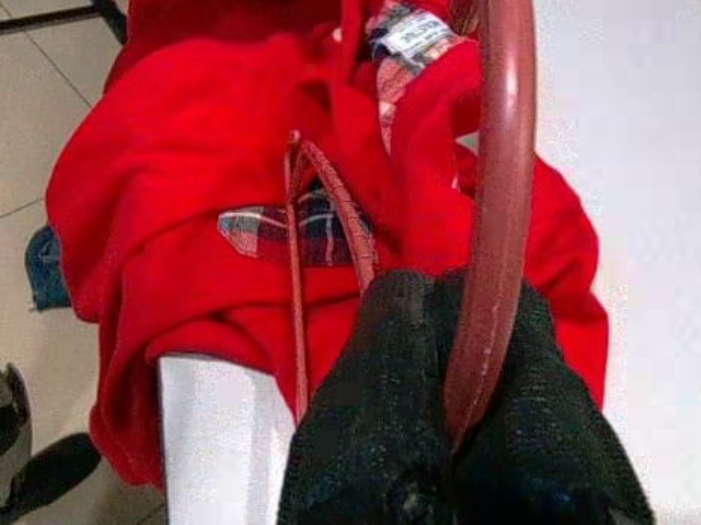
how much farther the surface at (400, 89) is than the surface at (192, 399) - 0.064 m
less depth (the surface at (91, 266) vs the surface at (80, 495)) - the surface at (91, 266)
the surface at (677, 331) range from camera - 0.302 m
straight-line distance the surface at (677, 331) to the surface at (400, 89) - 0.189 m
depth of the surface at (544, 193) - 0.317 m
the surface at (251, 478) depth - 0.229 m
